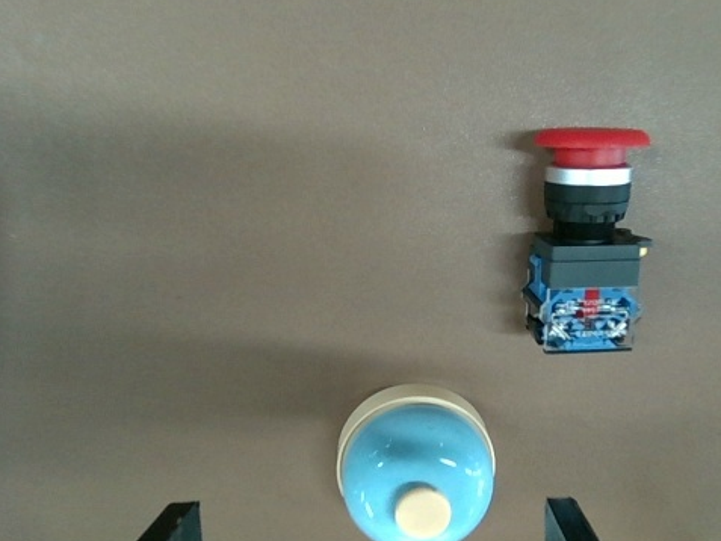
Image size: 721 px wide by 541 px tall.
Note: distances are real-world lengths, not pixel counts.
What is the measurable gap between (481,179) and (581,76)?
0.171 ft

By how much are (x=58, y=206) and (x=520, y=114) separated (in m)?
0.17

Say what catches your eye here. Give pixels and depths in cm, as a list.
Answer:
- red push button [590, 236]: 19.7 cm

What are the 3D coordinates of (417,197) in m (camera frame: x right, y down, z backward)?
(0.022, -0.027, -0.222)

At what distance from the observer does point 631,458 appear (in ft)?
0.79

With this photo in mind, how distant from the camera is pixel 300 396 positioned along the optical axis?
23.8 cm

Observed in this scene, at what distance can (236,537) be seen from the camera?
251mm

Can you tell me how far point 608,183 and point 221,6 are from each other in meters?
0.15

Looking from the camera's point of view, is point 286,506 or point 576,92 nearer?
point 576,92

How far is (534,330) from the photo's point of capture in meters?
0.21

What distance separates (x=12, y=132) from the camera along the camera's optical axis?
0.22m

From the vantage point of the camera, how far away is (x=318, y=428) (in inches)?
9.48

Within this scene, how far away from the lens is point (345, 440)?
22.9 cm

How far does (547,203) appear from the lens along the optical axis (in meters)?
0.20

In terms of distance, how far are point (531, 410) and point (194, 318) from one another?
14.1 cm

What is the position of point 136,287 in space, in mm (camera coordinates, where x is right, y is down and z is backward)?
(-85, 7, -231)

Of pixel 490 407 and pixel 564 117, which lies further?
pixel 490 407
